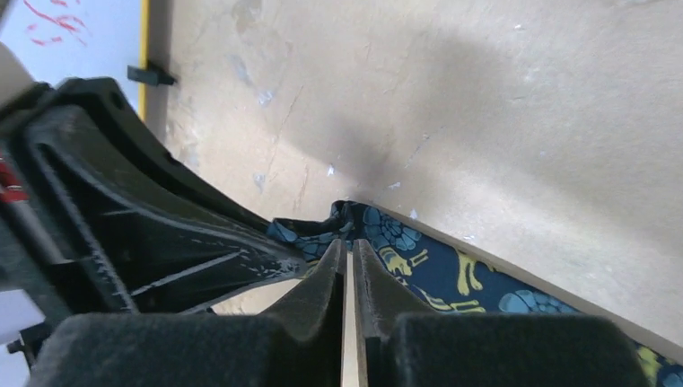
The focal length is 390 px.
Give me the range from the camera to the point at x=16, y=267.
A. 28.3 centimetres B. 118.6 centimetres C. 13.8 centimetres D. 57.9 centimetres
C
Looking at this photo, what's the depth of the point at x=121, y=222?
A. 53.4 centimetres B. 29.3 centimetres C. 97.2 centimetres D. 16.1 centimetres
D
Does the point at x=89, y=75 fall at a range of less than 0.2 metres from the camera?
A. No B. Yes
A
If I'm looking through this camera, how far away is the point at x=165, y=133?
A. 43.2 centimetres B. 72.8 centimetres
A
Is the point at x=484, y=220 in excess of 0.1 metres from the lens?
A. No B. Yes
B
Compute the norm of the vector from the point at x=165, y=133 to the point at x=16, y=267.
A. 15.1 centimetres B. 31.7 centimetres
B
